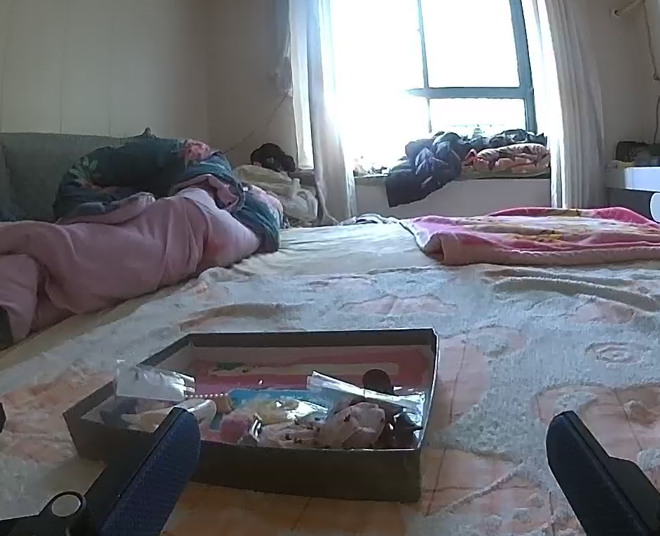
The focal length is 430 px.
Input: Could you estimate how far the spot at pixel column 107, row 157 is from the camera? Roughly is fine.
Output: 128 centimetres
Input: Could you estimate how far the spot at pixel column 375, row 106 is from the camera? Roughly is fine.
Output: 335 centimetres
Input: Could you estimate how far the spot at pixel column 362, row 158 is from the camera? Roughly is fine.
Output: 321 centimetres
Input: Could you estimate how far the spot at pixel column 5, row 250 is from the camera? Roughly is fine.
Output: 73 centimetres
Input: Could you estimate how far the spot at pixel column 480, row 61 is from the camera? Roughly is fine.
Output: 317 centimetres
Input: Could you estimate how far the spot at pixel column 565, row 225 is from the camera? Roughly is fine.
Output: 121 centimetres
